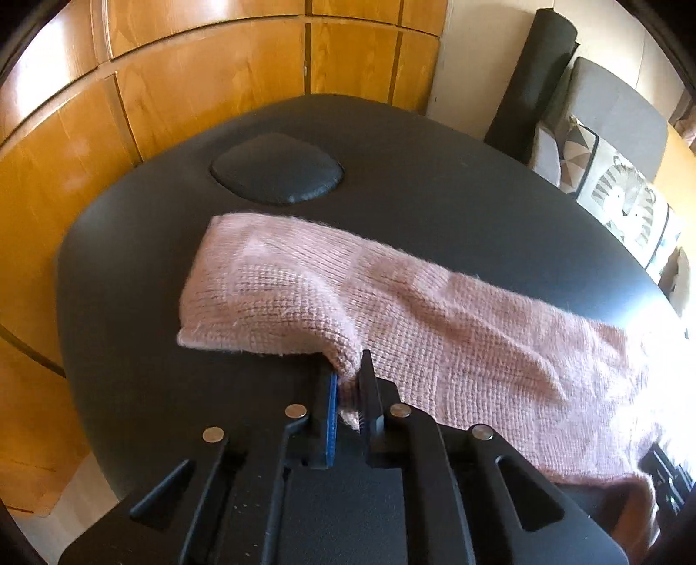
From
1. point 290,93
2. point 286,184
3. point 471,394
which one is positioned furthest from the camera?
point 290,93

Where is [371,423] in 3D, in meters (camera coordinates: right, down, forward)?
(0.008, 0.040, 0.073)

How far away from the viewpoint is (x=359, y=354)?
0.106 m

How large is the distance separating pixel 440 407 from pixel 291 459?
87 millimetres

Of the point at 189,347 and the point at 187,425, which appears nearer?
the point at 187,425

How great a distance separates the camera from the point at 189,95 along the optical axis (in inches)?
10.39

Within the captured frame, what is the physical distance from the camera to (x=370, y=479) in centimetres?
11.0

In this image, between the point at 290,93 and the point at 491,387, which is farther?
the point at 290,93

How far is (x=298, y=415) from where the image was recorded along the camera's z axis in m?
0.074

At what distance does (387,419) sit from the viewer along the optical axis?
0.246 feet

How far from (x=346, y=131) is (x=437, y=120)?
3.169 ft

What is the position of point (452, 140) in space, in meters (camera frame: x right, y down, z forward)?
(0.154, -0.214, 0.315)

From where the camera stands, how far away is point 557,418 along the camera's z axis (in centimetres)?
11.3

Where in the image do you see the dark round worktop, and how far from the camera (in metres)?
(131,304), 0.155 metres

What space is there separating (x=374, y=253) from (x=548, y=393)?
0.148 meters

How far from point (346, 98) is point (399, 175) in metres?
0.276

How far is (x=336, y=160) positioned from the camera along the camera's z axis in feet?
0.844

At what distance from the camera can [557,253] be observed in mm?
206
